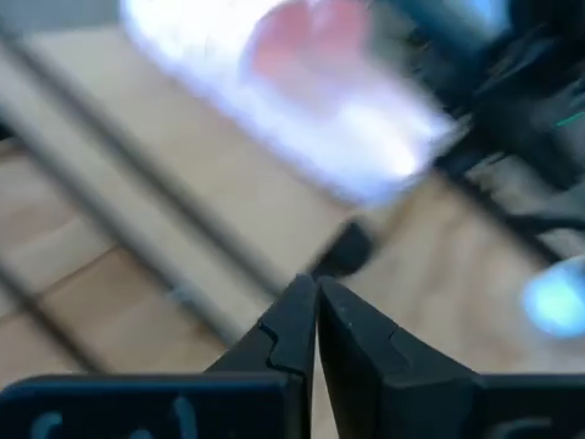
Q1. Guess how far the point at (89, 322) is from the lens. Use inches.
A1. 10.8 inches

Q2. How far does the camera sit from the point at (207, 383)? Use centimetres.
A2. 3.4 centimetres

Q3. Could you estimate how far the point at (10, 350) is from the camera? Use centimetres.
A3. 24.1 centimetres

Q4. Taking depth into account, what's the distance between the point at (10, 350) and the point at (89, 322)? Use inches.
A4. 1.9 inches

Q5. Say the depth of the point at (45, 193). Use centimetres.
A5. 31.9 centimetres

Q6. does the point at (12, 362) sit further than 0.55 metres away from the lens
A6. no

